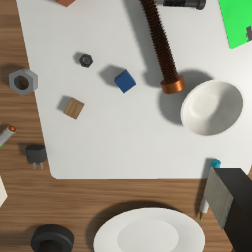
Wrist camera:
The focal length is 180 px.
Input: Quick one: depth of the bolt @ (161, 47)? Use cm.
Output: ~22.3 cm
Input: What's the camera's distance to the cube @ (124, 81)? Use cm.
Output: ~24.0 cm
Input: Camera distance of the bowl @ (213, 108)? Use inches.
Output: ~11.1 in
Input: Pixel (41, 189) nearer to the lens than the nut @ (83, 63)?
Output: no
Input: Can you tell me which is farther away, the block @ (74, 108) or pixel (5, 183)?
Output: pixel (5, 183)
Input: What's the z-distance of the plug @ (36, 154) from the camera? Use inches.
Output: ~11.5 in
